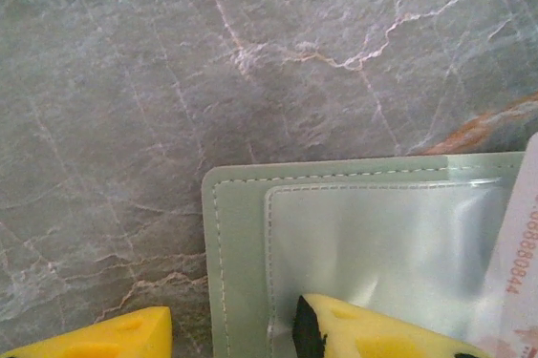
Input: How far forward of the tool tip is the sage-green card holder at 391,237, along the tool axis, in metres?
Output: 0.007 m
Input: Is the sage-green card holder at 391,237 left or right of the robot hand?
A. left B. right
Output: B. right
